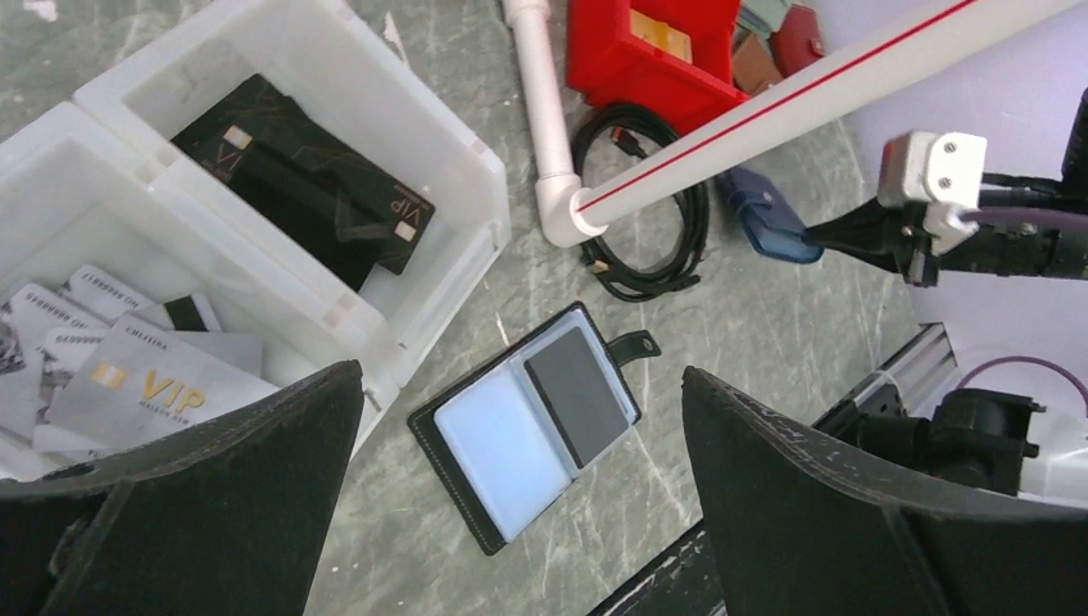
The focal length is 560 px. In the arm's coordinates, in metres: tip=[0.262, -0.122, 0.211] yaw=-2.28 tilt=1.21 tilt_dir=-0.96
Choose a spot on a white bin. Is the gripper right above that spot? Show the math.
White bin: pixel (477, 244)
Spot straight below the gripper: (343, 412)
Error right in the image: about 0.059 m
Error up in the image: about 0.100 m
Image right, in the arm's axes = (cos(yaw), sin(yaw)) = (cos(-2.28), sin(-2.28)) = (-0.651, -0.759)
Image up, in the arm's axes = (-sin(yaw), cos(yaw)) = (0.759, -0.651)
Move = error right * image right + error up * image up = 0.059 * (-0.651, -0.759) + 0.100 * (0.759, -0.651) = (0.037, -0.110) m
Goal = tip + move = (0.262, -0.122) + (0.037, -0.110) = (0.299, -0.232) m
Length of the move = sqrt(0.037^2 + (-0.110)^2) = 0.116 m
Lined up (within 0.02 m)? 0.116 >= 0.02, so no
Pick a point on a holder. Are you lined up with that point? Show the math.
Holder: pixel (766, 216)
Spot straight below the gripper: (343, 412)
Error right in the image: about 0.323 m
Error up in the image: about 0.177 m
Image right, in the arm's axes = (cos(yaw), sin(yaw)) = (cos(-2.28), sin(-2.28)) = (-0.651, -0.759)
Image up, in the arm's axes = (-sin(yaw), cos(yaw)) = (0.759, -0.651)
Move = error right * image right + error up * image up = 0.323 * (-0.651, -0.759) + 0.177 * (0.759, -0.651) = (-0.076, -0.360) m
Goal = tip + move = (0.262, -0.122) + (-0.076, -0.360) = (0.186, -0.482) m
Length of the move = sqrt((-0.076)^2 + (-0.360)^2) = 0.368 m
Lined up (within 0.02 m)? 0.368 >= 0.02, so no
